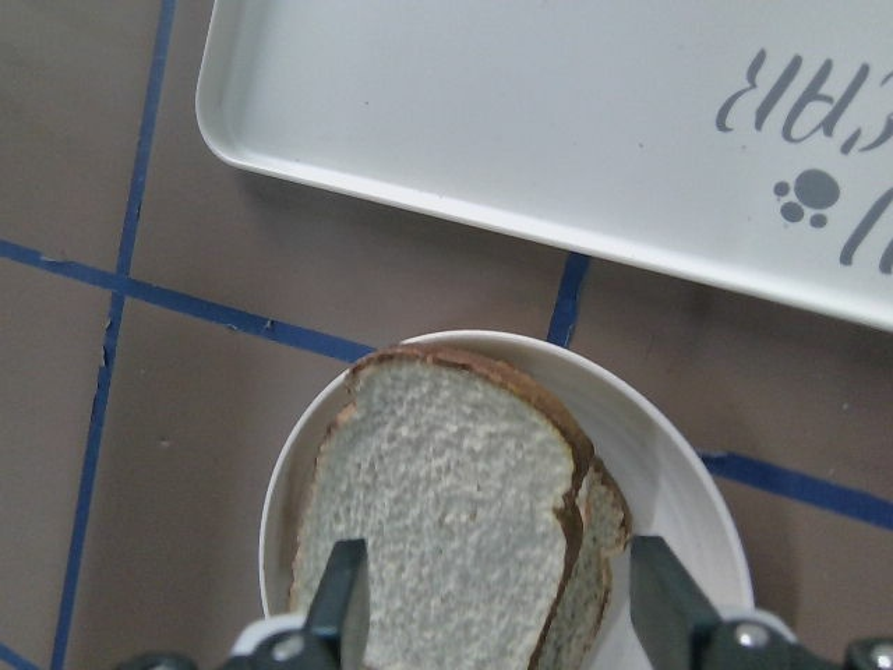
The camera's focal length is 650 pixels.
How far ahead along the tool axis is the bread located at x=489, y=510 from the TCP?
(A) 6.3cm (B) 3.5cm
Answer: (A)
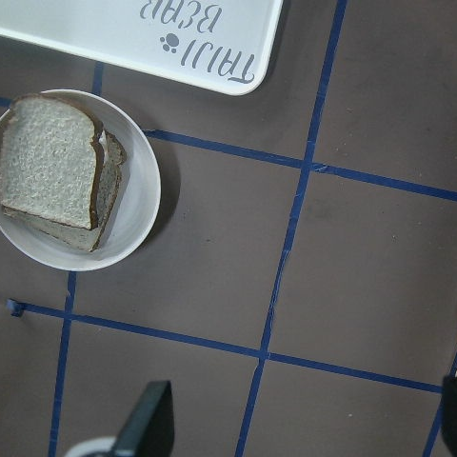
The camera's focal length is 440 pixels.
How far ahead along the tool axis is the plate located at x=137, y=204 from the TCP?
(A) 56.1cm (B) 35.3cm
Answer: (B)
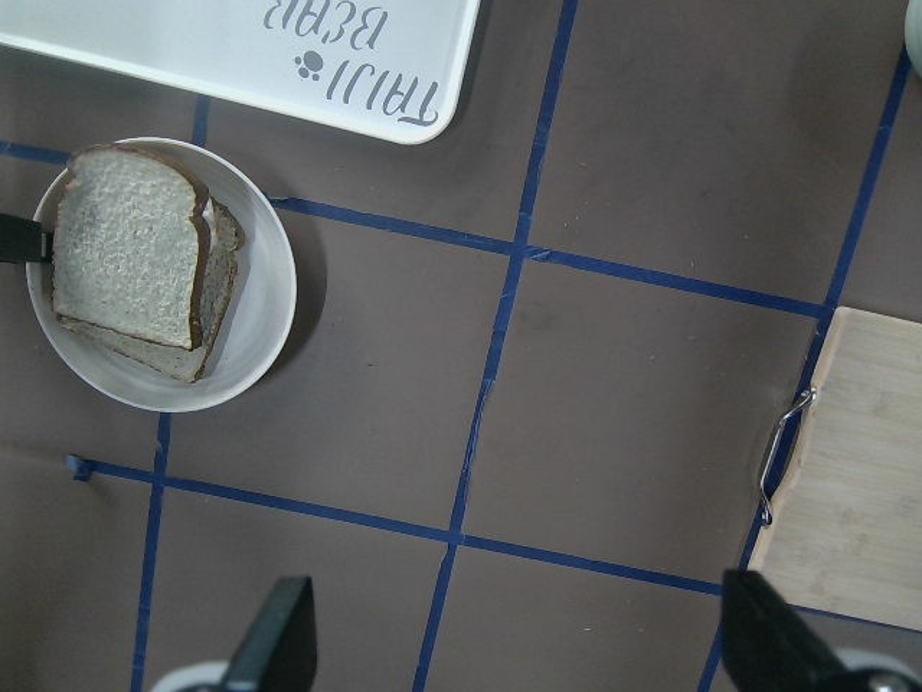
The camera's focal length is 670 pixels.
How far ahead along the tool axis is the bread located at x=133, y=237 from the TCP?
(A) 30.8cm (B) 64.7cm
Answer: (A)
